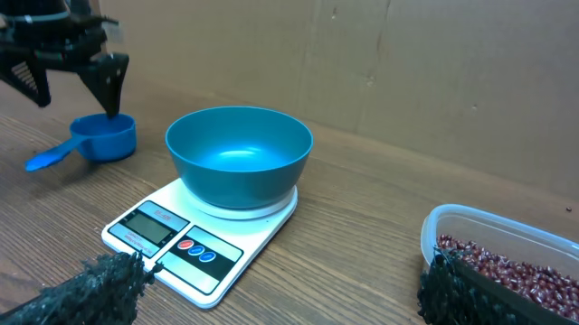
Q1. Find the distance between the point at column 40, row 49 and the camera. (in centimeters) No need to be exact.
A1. 31

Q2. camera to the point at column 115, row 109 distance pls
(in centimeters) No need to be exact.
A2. 38

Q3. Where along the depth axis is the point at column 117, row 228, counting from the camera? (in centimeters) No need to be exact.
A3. 31

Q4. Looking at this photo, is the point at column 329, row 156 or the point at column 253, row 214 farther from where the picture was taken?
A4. point at column 329, row 156

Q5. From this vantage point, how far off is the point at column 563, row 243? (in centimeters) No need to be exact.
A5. 28

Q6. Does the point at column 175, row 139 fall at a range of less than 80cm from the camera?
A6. Yes

